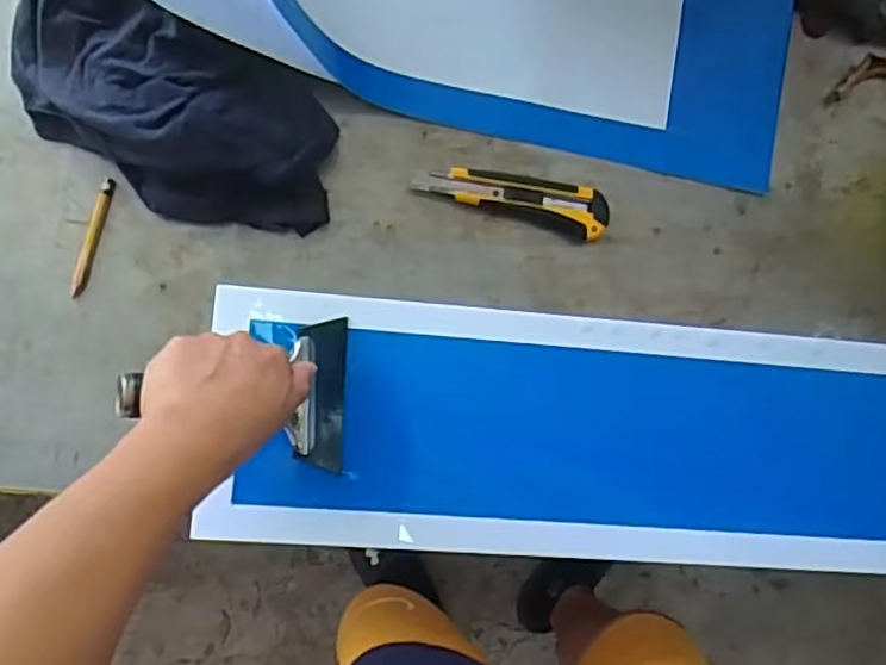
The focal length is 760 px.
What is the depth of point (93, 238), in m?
0.598
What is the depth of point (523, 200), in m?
0.635
